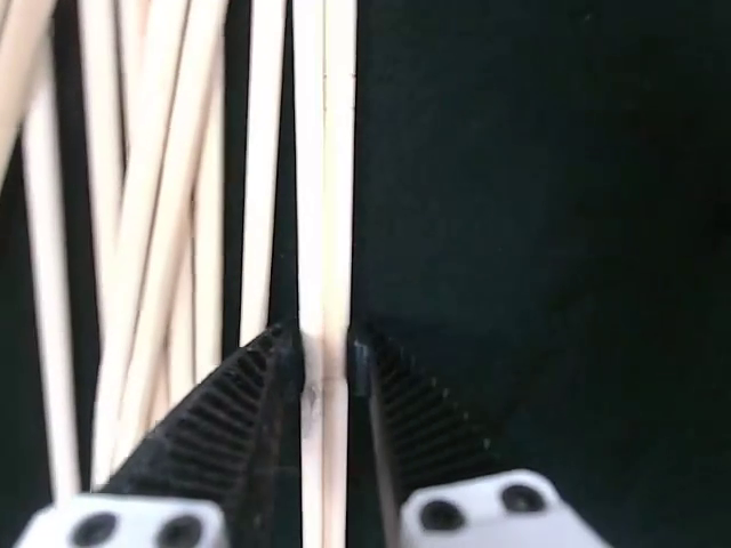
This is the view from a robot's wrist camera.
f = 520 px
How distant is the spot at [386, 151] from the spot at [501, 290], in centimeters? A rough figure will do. Approximately 4 centimeters
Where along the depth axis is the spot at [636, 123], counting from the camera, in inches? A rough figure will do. Approximately 4 inches
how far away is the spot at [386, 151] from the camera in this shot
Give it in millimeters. Approximately 111 millimeters
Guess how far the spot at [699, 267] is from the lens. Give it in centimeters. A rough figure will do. Approximately 12 centimeters
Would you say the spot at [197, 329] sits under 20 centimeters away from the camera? Yep
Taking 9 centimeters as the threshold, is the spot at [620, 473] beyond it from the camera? Yep
